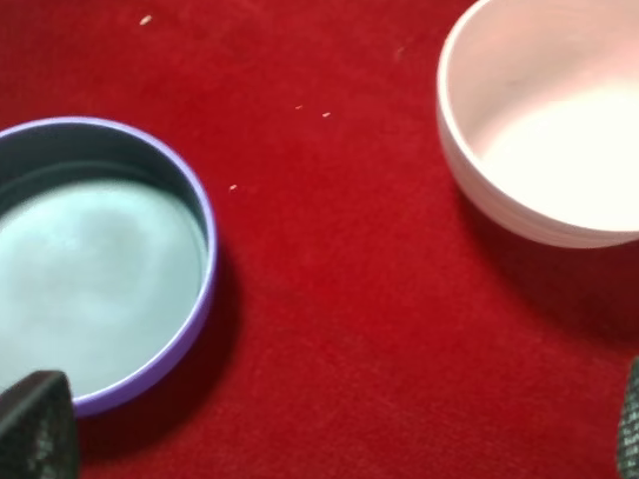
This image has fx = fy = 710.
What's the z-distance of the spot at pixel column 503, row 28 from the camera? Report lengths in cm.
37.8
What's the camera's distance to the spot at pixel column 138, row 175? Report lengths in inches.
15.0
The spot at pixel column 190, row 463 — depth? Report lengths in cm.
33.3
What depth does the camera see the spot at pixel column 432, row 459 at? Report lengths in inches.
13.4
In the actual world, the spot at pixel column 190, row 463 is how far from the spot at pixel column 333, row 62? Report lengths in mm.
240
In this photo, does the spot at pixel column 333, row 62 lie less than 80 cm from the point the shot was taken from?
Yes.
